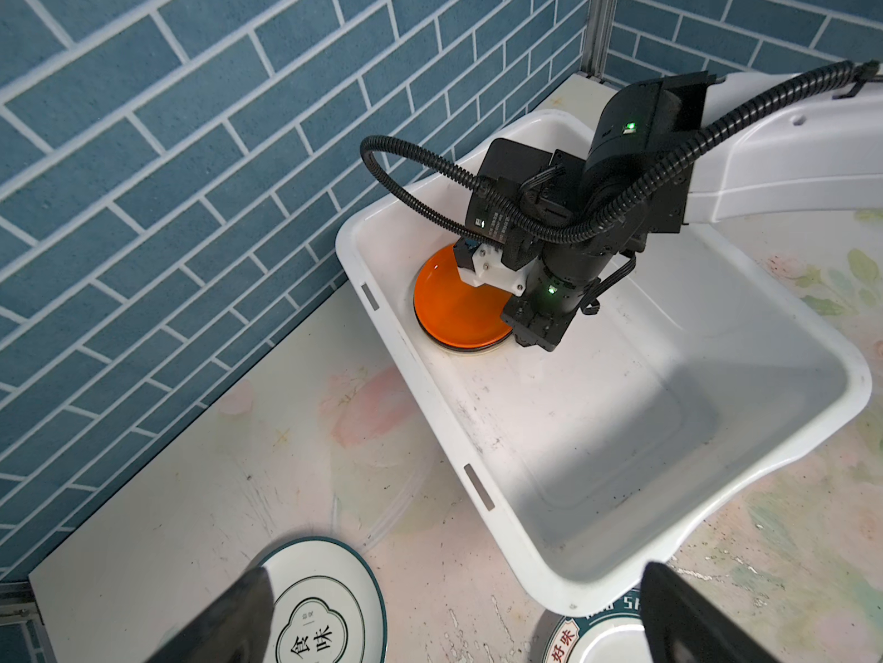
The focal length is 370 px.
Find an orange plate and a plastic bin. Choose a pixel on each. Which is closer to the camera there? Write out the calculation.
Orange plate: pixel (459, 311), depth ≈ 50.0 cm
Plastic bin: pixel (603, 439), depth ≈ 43.4 cm
Depths: 43.4 < 50.0
Answer: plastic bin
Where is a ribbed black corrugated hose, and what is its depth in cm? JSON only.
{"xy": [830, 77], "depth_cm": 17.9}
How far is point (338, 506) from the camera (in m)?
0.45
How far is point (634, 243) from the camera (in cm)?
24.0
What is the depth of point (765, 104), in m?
0.19
